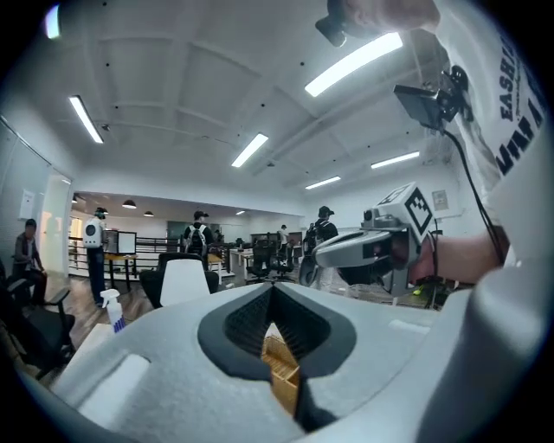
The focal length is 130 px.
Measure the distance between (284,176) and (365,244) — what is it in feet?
16.049

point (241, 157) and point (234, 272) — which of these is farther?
point (234, 272)

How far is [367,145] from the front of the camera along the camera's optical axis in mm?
2754

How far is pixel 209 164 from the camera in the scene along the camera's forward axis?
3.522 m

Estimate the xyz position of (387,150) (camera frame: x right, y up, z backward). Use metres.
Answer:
(2.973, 1.830, -2.564)

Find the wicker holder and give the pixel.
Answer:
(279, 373)

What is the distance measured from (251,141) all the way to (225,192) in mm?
2107

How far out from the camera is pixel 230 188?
12.778ft

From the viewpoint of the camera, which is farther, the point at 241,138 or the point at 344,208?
the point at 344,208

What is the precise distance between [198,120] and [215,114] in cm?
45.8

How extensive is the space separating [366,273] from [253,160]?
419.5cm

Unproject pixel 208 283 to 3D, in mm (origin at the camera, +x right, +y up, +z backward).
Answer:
(-423, -411, -743)

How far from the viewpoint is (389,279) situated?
0.454 feet

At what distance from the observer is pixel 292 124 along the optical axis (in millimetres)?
2515

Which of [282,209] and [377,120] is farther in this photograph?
[282,209]

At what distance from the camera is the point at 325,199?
5.033 m

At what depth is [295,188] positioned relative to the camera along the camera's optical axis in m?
5.655

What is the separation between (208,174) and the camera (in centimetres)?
349.7
